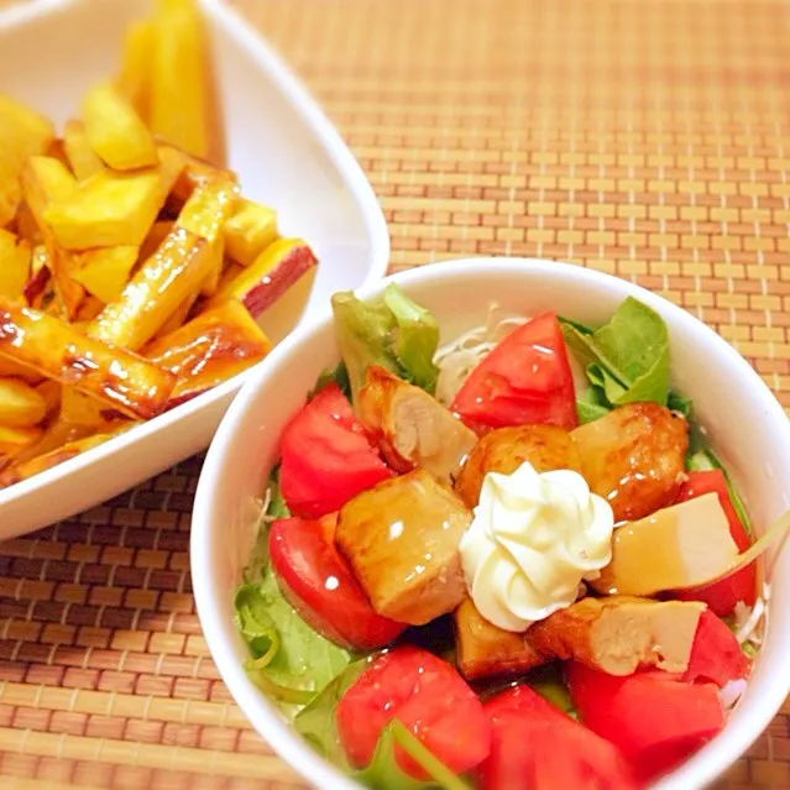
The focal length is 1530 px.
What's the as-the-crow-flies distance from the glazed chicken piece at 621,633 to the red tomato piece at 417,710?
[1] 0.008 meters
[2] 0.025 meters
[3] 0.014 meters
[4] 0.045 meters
[4] 0.045 meters
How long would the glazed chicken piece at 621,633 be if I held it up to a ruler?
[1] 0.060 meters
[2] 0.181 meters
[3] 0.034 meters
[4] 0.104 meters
[3] 0.034 meters
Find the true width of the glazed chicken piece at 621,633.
0.016 meters
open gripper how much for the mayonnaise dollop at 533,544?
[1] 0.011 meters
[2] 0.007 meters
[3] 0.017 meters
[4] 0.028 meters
[4] 0.028 meters
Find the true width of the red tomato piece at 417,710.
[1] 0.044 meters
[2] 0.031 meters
[2] 0.031 meters
